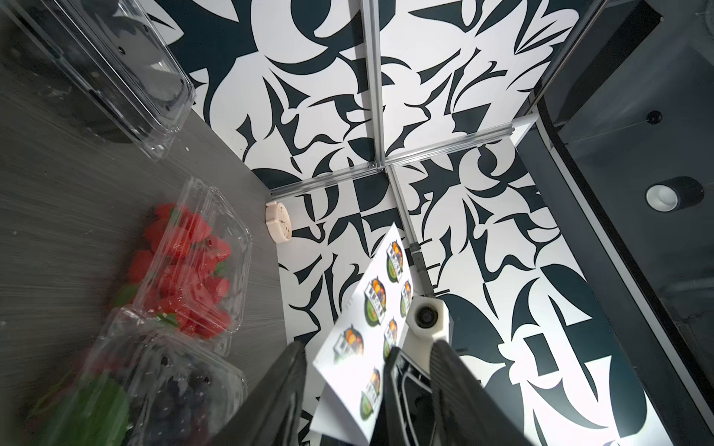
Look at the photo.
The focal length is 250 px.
Estimate depth: the spot at pixel (407,184). (Unit: millimetres)
=> Approximately 931 mm.
Depth estimate for the spot at pixel (477,144), please. (Unit: millimetres)
=> Approximately 947 mm.
Point to any dark grape punnet.
=> (178,393)
